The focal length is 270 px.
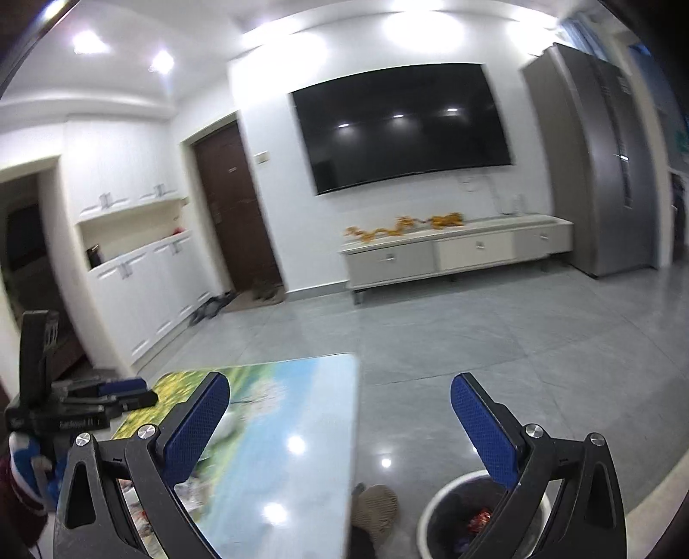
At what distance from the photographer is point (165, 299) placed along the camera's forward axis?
85.31 inches

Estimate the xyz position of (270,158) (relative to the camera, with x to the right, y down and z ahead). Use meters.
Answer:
(-0.556, -1.140, 1.873)

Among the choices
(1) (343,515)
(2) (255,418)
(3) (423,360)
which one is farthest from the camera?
(3) (423,360)

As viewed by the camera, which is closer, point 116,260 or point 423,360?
point 423,360

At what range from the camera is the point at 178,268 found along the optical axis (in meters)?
2.39

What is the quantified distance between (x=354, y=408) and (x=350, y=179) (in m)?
1.73

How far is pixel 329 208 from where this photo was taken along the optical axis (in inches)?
77.31

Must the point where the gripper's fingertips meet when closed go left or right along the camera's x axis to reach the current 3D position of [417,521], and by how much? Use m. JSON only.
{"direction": "right", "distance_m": 0.208}

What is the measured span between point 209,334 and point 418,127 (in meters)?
2.37

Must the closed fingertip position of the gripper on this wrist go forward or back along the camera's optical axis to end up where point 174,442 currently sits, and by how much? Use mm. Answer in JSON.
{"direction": "back", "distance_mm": 66}

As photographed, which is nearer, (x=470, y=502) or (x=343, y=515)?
(x=343, y=515)

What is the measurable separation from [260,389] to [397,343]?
0.97m

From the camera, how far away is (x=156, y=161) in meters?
2.07

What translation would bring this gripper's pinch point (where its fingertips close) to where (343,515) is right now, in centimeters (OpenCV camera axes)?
(0.3, 21.7, 10.6)

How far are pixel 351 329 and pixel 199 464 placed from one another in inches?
51.92

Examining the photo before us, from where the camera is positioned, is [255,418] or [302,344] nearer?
[255,418]

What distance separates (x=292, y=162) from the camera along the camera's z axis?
1864 millimetres

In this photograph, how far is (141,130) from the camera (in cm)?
176.9

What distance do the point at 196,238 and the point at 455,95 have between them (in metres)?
2.91

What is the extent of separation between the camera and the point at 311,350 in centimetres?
150.6

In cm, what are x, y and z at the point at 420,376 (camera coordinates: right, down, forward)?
(35.1, 33.1, 108.1)

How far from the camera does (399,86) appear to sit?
1.43 meters

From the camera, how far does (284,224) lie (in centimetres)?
208.0

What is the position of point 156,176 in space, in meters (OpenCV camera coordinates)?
(-1.937, -1.295, 2.085)

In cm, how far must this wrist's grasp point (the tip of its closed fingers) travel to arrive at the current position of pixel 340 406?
32.0

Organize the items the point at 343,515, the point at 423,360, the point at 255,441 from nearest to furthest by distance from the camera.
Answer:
1. the point at 343,515
2. the point at 255,441
3. the point at 423,360

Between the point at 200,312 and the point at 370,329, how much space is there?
1917 millimetres
